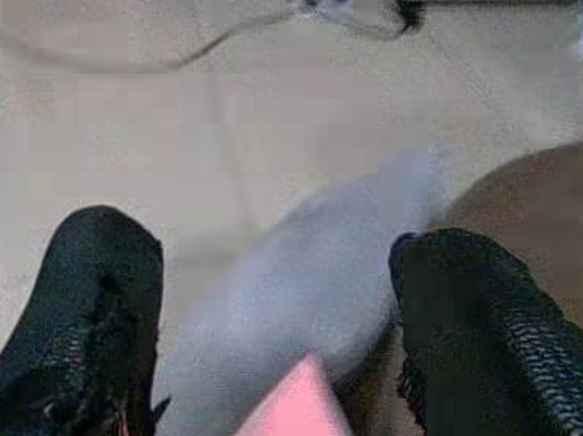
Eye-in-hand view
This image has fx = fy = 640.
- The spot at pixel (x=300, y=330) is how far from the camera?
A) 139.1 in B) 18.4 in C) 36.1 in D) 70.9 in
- B)
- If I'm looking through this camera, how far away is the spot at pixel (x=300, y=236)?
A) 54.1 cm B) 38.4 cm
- A)
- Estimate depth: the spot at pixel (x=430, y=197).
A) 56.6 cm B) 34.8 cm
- A)
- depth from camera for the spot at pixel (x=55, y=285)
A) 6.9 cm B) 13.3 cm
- A)
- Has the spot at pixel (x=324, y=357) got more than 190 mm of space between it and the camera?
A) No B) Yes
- B)
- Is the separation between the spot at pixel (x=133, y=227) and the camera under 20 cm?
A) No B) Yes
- B)
